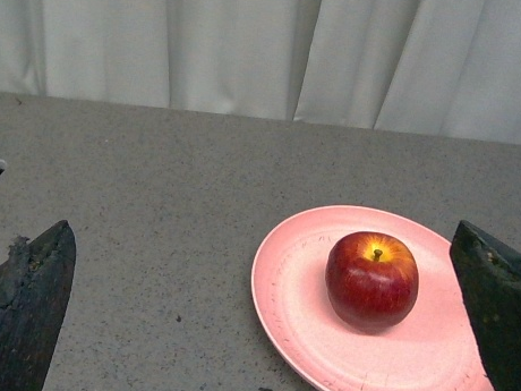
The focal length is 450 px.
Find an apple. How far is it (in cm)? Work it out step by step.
Location: (372, 273)
Edges: (372, 231), (372, 331)
Size in the image = 331 − 231 = 100 px
Physical size ≈ 8.4 cm
Depth = focal length × physical size / size in the image = 450 × 8.4 / 100 = 37.8 cm
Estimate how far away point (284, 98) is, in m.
0.706
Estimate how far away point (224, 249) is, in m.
0.485
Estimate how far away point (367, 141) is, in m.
0.688
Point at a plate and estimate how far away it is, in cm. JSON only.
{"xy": [419, 370], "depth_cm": 37.3}
